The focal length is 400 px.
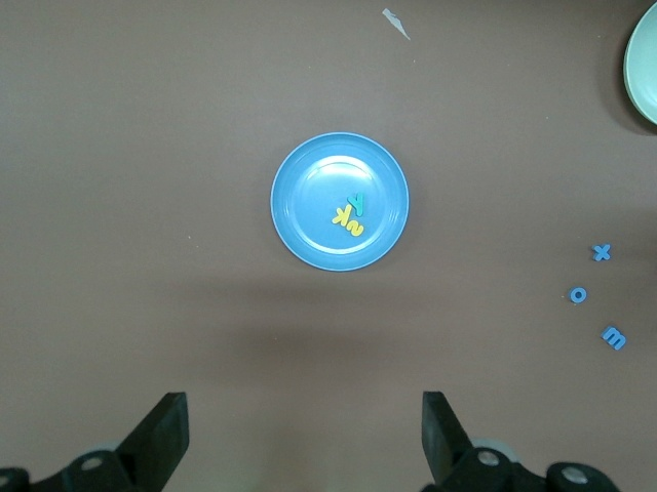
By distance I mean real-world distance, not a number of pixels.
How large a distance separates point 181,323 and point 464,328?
1.459 feet

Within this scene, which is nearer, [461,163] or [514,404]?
[461,163]

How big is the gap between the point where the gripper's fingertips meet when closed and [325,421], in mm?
530

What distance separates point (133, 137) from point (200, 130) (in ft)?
0.32

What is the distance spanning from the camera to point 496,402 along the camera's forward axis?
0.65 meters

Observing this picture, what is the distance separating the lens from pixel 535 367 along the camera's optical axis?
0.64 meters

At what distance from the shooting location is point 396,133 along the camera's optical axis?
0.58m

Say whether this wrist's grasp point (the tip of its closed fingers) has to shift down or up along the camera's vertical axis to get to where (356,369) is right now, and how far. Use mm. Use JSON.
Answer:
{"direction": "down", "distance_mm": 128}

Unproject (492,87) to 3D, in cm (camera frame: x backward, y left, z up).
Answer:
(-57.4, -23.3, 23.7)

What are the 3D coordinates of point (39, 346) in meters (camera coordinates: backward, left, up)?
(-0.616, 0.457, -0.151)

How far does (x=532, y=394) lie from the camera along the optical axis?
651 mm

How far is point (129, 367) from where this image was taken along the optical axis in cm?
62.5

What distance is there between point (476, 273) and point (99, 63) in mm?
632

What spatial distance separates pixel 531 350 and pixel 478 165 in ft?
1.02

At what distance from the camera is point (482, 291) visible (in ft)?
2.04

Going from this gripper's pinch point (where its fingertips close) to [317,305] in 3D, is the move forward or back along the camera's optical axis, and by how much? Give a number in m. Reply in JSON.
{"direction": "forward", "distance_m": 0.453}

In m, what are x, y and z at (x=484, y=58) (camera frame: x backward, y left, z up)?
(-0.567, -0.219, 0.276)

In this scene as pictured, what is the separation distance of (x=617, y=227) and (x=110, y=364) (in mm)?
822

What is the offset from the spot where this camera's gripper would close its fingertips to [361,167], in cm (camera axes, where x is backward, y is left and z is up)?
(-41.5, -5.4, 18.3)

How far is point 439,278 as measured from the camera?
616 millimetres

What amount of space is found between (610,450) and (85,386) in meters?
0.88

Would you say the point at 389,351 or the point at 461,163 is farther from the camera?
the point at 389,351

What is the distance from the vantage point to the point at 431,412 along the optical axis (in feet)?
0.44

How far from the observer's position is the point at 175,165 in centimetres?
57.9

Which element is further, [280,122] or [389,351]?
[389,351]
